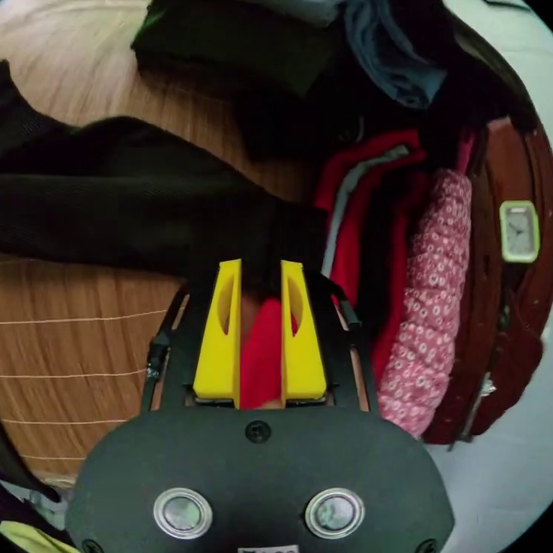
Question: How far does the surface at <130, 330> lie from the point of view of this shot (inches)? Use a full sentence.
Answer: The surface at <130, 330> is at a depth of 9.2 inches.

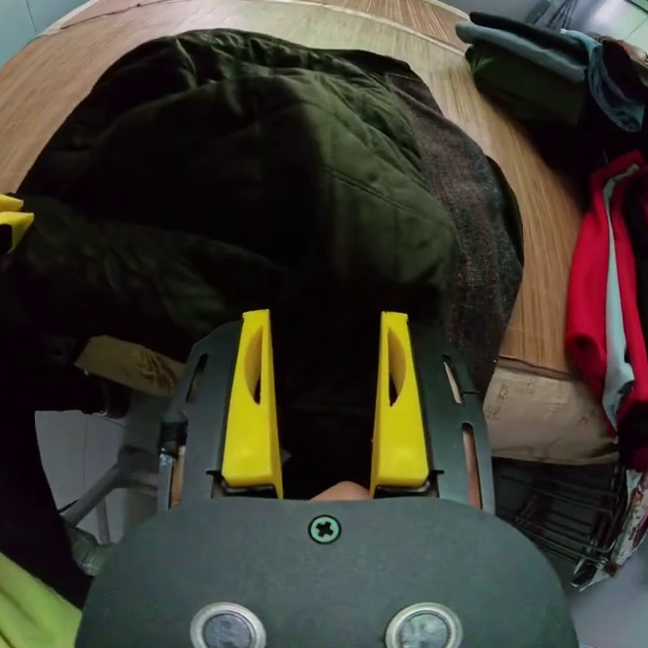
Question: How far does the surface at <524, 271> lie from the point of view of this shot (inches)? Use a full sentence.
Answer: The surface at <524, 271> is at a depth of 9.5 inches.

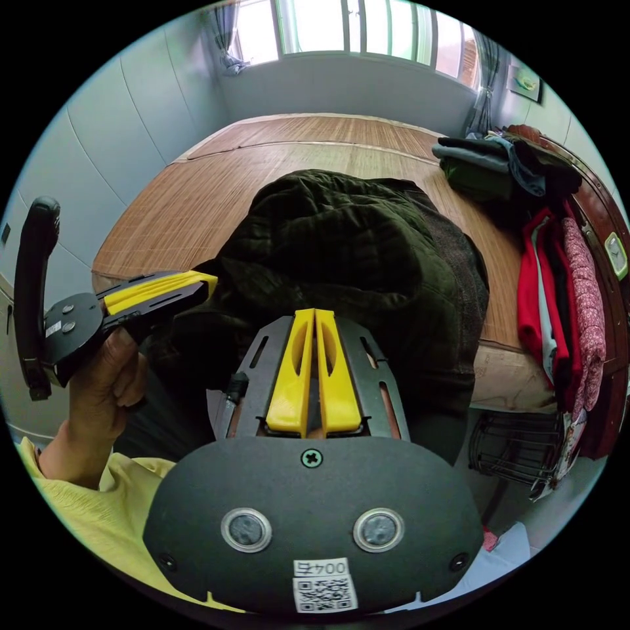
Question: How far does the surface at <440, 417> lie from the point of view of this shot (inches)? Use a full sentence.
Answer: The surface at <440, 417> is at a depth of 7.1 inches.

